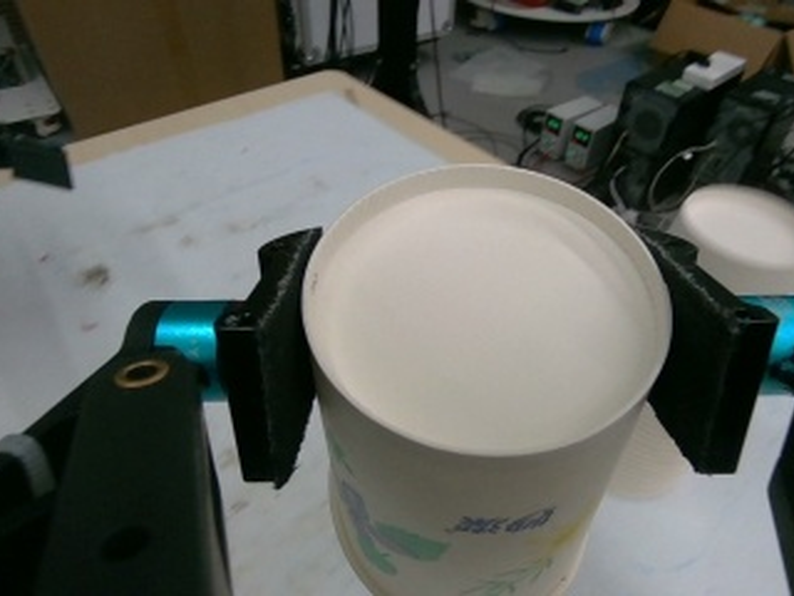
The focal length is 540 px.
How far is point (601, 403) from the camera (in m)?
0.077
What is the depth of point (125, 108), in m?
1.762
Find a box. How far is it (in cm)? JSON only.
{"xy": [782, 36], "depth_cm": 205.3}
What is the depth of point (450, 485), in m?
0.076
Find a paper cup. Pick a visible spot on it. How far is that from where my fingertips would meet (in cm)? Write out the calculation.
Where the fingertips would meet: pixel (471, 328), depth ≈ 11.2 cm
Paper cup: pixel (485, 306), depth ≈ 8.8 cm
Ahead = object depth − fingertip depth = 8.8 − 11.2 = -2.4 cm
Right of the fingertips ≈ 0.0 cm
Down from the fingertips ≈ -0.5 cm
Total distance = √(ahead² + right² + down²) = √((-2.4)² + 0.0² + (-0.5)²) = 2.5 cm
